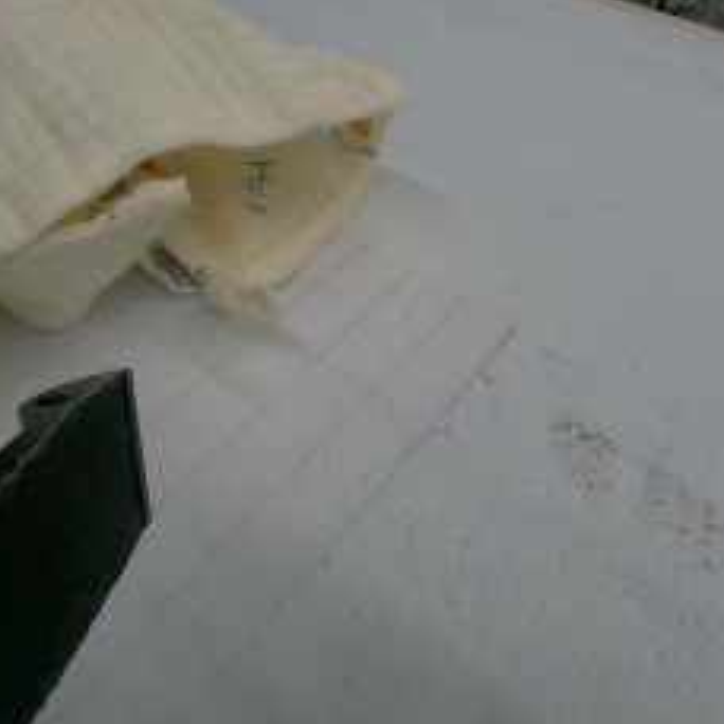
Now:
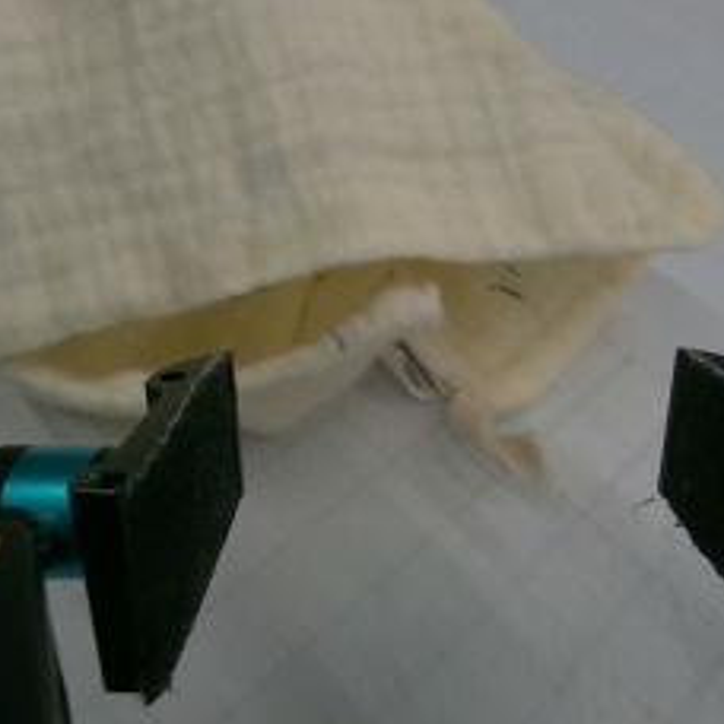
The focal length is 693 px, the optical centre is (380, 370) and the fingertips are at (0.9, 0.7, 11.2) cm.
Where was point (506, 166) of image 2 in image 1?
[242, 86]
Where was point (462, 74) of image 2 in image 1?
[188, 39]
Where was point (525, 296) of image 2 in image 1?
[268, 210]
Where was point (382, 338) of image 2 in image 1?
[144, 209]
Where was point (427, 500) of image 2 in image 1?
[189, 363]
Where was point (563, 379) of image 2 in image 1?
[306, 267]
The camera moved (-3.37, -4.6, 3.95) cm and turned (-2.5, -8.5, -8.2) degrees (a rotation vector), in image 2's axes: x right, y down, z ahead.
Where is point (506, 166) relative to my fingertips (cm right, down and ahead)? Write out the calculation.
Same point in image 1: (242, 86)
Lens distortion: small
Corrected for the turn = (242, 86) rotated by (2.5, 8.5, 8.2) degrees = (389, 45)
Parallax in y = 45 - 166 = -121 px
Pixels from centre = 45 - 370 = -325 px
Depth = (focal length * move down - pixels from centre * move ahead) / parallax = (693 * (-4.6) - (-325) * 3.95) / (-121) = (-3187.8 - (-1283.75)) / (-121) = -1904.05 / (-121) = 15.7 cm
Right of the camera = (x - centre x) * depth / focal length = (506 - 380) * 15.7 / 693 = 2.9 cm
Down from the camera = (y - centre y) * depth / focal length = (166 - 370) * 15.7 / 693 = -4.6 cm
From the fingertips = (right, down, depth) - fingertips = (2.9, -4.6, 15.7) - (0.9, 0.7, 11.2) = (2.0, -5.3, 4.5) cm
Between the fingers? no
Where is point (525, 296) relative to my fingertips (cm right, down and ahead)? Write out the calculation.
Same point in image 1: (268, 210)
Lens distortion: small
Corrected for the turn = (268, 210) rotated by (2.5, 8.5, 8.2) degrees = (397, 173)
Parallax in x = 397 - 525 = -128 px
Pixels from centre = 397 - 380 = 17 px
Depth = (focal length * move right - pixels from centre * move ahead) / parallax = (693 * (-3.37) - 17 * 3.95) / (-128) = (-2335.41 - 67.15) / (-128) = -2402.56 / (-128) = 18.8 cm
Right of the camera = (x - centre x) * depth / focal length = (525 - 380) * 18.8 / 693 = 3.9 cm
Down from the camera = (y - centre y) * depth / focal length = (296 - 370) * 18.8 / 693 = -2.0 cm
From the fingertips = (right, down, depth) - fingertips = (3.9, -2.0, 18.8) - (0.9, 0.7, 11.2) = (3.0, -2.7, 7.6) cm
Between the fingers? no
